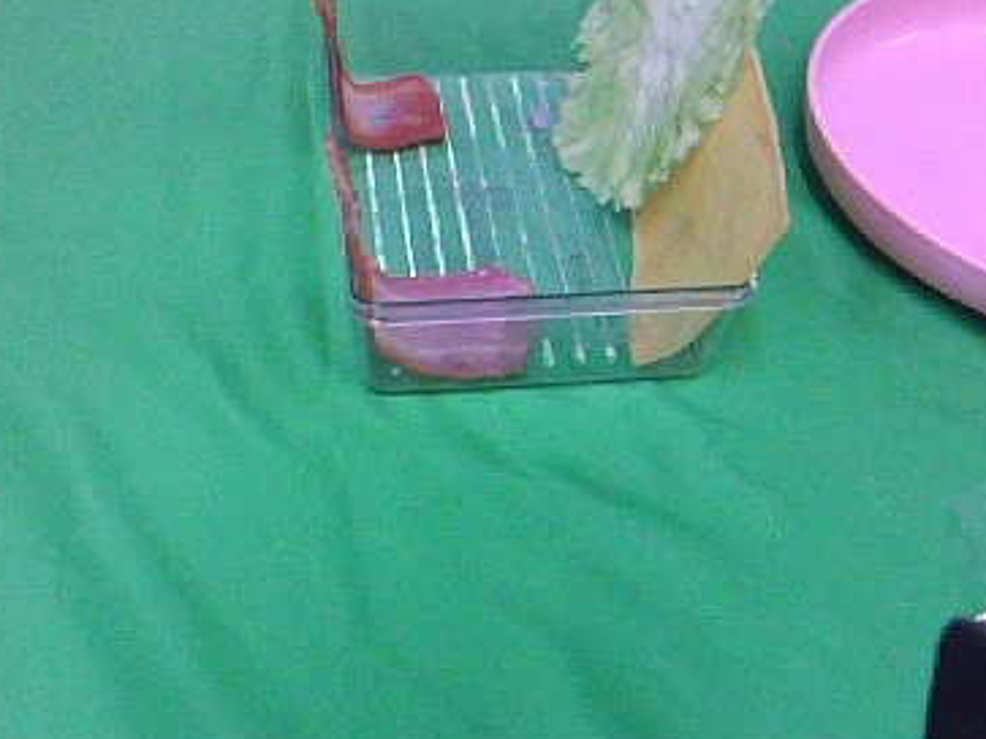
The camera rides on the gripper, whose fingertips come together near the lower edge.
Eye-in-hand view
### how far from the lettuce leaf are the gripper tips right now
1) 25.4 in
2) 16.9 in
2

